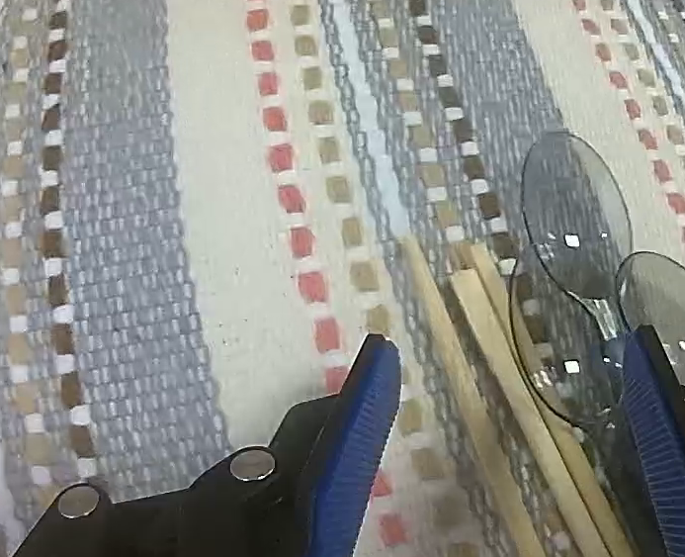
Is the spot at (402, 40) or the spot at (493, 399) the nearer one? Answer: the spot at (493, 399)
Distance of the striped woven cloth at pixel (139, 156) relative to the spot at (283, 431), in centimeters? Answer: 9.9 centimetres
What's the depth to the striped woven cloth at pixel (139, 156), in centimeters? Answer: 16.5 centimetres
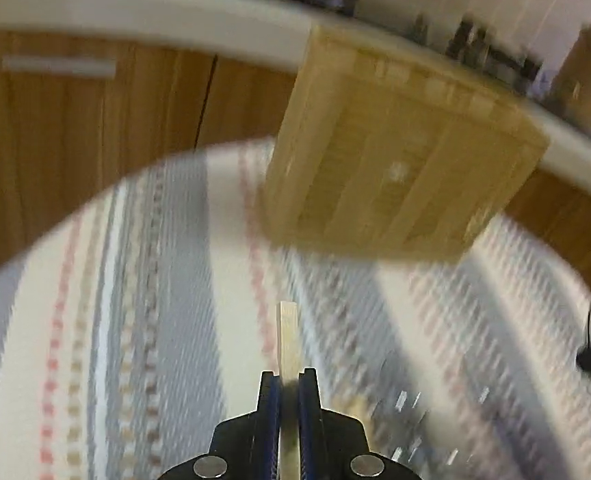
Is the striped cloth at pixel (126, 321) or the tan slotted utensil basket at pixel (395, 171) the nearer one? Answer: the striped cloth
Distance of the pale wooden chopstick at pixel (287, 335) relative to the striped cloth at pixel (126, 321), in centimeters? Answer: 12.6 centimetres
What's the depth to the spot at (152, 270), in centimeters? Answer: 25.0 centimetres
